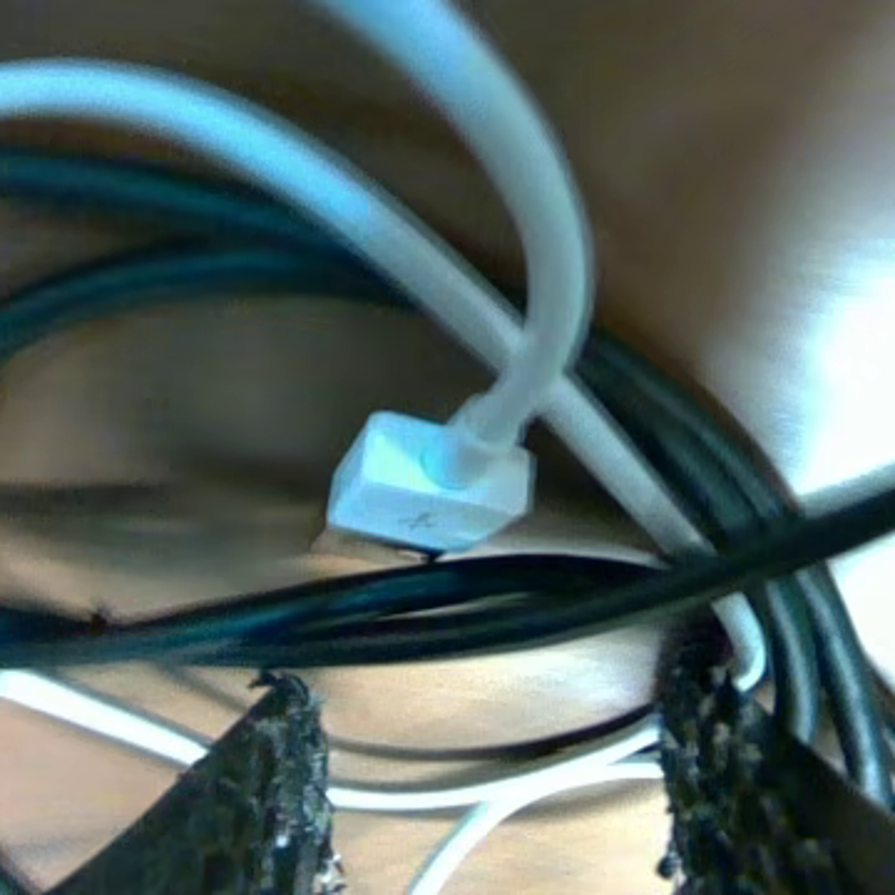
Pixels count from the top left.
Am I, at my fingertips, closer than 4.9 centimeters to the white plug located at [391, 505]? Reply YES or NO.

YES

